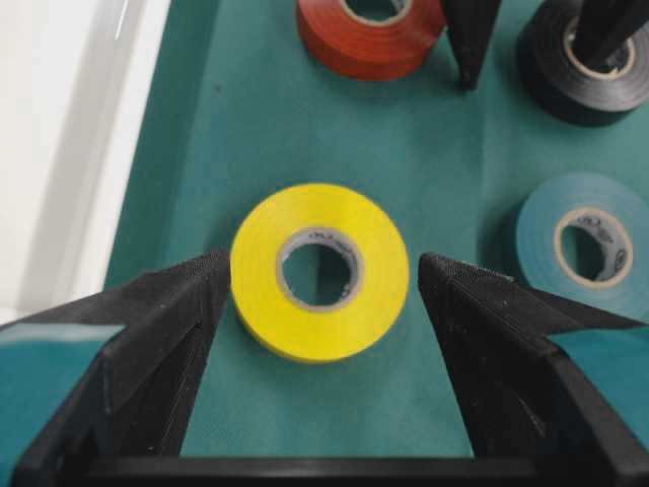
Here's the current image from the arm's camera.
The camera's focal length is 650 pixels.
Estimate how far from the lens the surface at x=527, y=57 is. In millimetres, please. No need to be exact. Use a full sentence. From where the picture was taken, the surface at x=527, y=57 is about 315 mm away.
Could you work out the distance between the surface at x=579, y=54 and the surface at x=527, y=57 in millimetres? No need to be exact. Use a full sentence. distance from the surface at x=579, y=54 to the surface at x=527, y=57 is roughly 24 mm
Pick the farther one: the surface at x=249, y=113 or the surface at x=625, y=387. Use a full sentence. Comparing the surface at x=625, y=387 and the surface at x=249, y=113, the more distant object is the surface at x=249, y=113.
